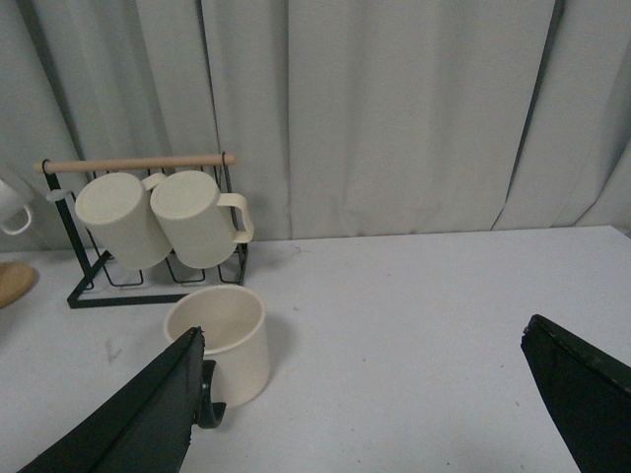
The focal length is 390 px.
Which is closest to the camera between the point at (338, 197) and the point at (388, 34)?

the point at (388, 34)

How far away from the viewer does the point at (12, 283) sit? Give it in millimeters. No need to be exact.

roughly 558 millimetres

which one is more distant the point at (91, 69) or the point at (347, 262)

the point at (347, 262)

I'd like the distance from the camera to the point at (296, 222). Give it in millimeters. No need to be exact.

roughly 634 millimetres

